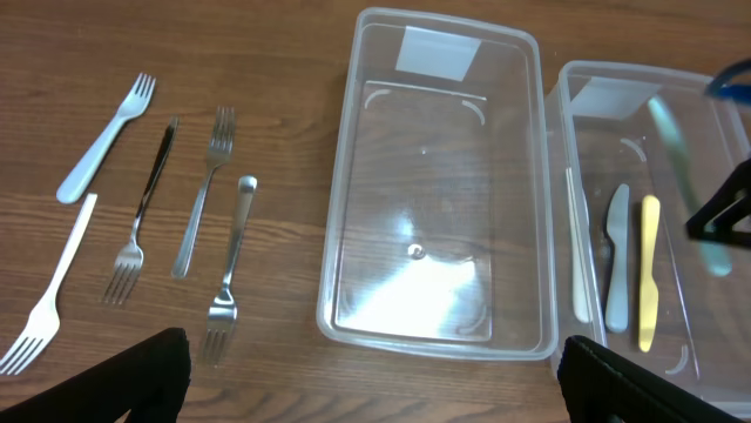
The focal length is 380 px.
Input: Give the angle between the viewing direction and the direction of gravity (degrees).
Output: 21
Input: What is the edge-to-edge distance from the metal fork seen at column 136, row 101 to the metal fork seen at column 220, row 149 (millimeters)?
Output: 74
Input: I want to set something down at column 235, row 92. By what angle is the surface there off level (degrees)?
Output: 0
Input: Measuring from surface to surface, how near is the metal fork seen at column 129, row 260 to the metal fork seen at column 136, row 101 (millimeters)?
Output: 61
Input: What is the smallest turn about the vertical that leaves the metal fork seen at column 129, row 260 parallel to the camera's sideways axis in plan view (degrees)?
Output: 78
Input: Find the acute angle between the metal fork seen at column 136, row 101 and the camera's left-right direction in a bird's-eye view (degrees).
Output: 72
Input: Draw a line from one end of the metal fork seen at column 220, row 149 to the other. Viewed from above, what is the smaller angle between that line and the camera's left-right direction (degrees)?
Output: 84
